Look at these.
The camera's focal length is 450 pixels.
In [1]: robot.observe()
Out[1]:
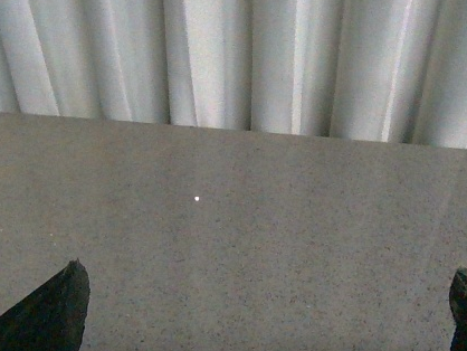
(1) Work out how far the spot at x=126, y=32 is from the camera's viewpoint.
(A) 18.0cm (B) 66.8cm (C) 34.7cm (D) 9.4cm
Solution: (B) 66.8cm
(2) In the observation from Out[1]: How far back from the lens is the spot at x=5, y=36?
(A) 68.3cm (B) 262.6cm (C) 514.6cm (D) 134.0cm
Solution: (A) 68.3cm
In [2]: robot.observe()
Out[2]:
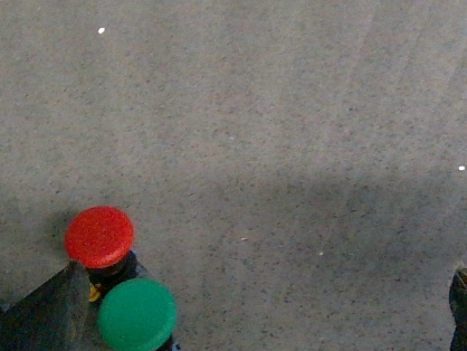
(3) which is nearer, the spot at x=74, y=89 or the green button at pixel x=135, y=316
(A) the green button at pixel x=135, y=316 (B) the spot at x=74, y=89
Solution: (A) the green button at pixel x=135, y=316
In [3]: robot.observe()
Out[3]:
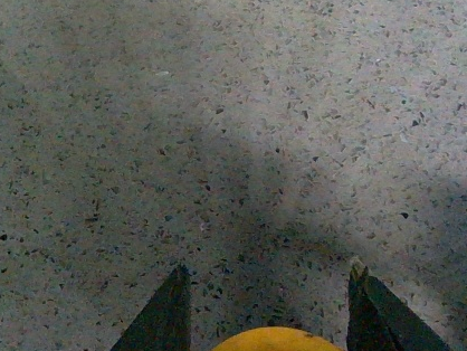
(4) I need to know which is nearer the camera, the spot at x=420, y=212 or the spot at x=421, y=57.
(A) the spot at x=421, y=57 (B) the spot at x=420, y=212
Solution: (B) the spot at x=420, y=212
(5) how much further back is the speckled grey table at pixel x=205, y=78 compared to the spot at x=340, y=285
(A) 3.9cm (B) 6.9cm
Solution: (A) 3.9cm
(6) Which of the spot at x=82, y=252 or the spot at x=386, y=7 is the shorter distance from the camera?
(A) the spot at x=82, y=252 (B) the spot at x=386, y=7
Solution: (A) the spot at x=82, y=252
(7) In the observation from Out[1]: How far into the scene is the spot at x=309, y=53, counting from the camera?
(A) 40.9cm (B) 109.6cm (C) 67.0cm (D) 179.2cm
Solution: (C) 67.0cm
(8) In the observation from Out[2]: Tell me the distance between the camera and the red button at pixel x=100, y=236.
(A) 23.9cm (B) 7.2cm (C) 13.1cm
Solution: (A) 23.9cm
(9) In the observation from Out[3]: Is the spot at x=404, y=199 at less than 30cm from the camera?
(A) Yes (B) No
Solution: (A) Yes
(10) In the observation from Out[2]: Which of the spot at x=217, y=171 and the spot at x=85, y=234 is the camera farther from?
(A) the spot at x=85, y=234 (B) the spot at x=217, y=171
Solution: (B) the spot at x=217, y=171
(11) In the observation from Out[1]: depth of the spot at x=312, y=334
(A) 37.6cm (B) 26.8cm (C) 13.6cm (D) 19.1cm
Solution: (A) 37.6cm
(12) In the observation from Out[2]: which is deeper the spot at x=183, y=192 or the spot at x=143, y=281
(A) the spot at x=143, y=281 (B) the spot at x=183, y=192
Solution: (B) the spot at x=183, y=192
